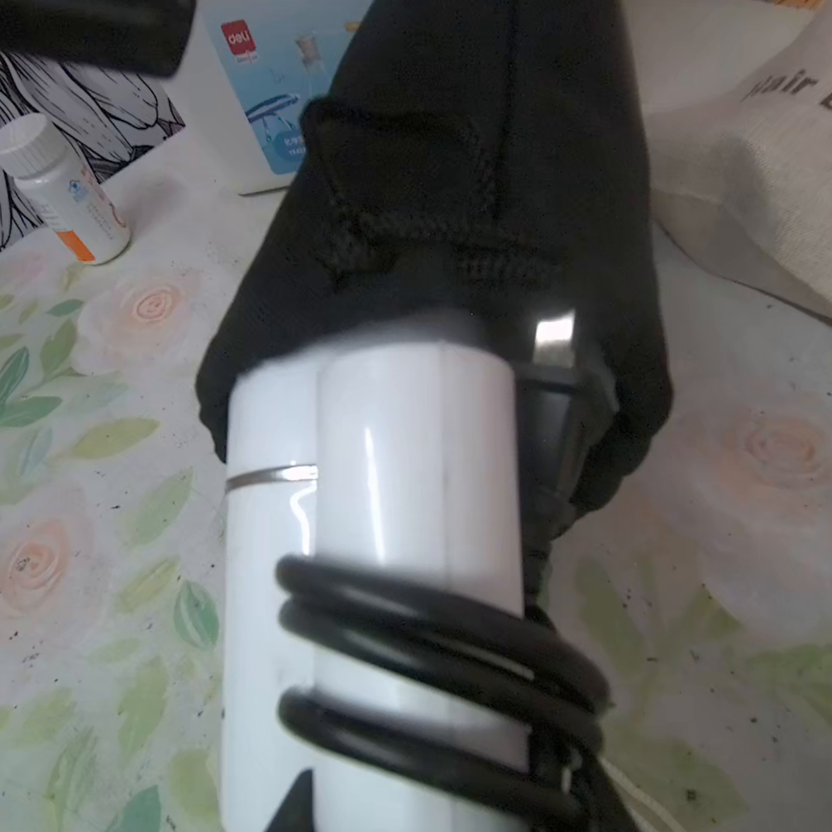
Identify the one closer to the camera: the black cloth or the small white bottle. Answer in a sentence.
Comparing the black cloth and the small white bottle, the smaller distance from the camera belongs to the black cloth.
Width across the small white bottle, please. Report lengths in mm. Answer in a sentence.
To fit around the small white bottle, the fingers should spread 42mm.
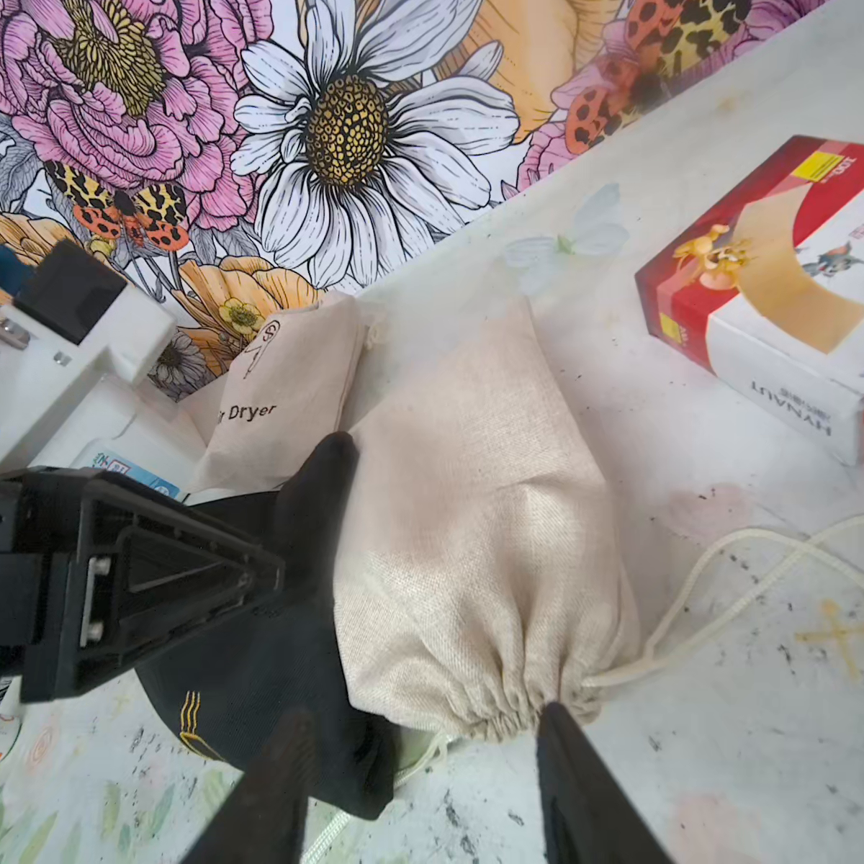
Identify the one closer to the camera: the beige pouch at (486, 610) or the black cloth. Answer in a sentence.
Comparing the beige pouch at (486, 610) and the black cloth, the smaller distance from the camera belongs to the beige pouch.
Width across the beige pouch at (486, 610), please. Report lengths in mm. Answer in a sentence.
To fit around the beige pouch at (486, 610), the fingers should spread 123mm.
